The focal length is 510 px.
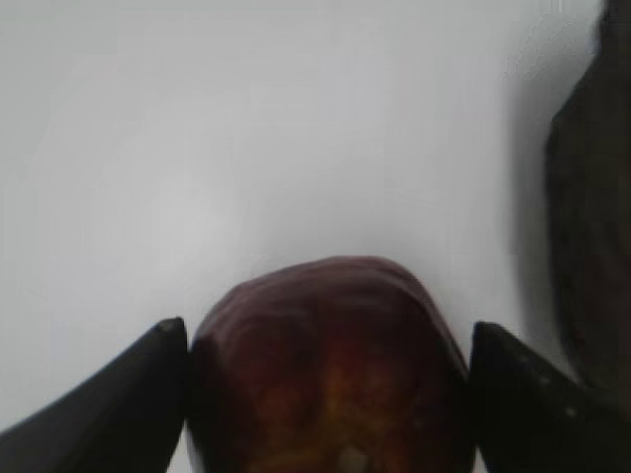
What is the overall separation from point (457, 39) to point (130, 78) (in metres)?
0.182

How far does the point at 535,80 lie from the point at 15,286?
301 millimetres

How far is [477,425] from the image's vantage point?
114mm

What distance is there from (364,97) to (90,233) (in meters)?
0.162

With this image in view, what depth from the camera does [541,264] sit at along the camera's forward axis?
0.951ft

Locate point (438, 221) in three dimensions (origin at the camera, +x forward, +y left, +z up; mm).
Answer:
(285, -68, 8)

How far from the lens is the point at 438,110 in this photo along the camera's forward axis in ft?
0.943

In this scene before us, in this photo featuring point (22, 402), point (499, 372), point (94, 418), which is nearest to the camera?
point (94, 418)

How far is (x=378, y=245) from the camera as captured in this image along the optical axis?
0.281 m

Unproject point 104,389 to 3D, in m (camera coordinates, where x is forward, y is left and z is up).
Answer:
(0.088, 0.036, -0.026)

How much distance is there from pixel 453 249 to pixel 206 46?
174 millimetres

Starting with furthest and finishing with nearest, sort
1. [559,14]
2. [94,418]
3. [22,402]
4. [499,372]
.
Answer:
[559,14]
[22,402]
[499,372]
[94,418]

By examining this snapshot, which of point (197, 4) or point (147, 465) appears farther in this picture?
point (197, 4)

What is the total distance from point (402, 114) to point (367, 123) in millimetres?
21

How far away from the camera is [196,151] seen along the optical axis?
27.3 cm

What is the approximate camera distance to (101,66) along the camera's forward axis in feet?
0.884

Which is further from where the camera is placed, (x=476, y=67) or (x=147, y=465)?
(x=476, y=67)

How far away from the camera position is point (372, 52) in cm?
28.5

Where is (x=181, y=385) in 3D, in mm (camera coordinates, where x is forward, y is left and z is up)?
(114, 29, -33)

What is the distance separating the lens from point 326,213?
0.279 metres

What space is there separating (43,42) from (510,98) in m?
0.254

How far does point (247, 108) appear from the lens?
0.277 m

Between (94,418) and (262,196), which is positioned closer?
(94,418)
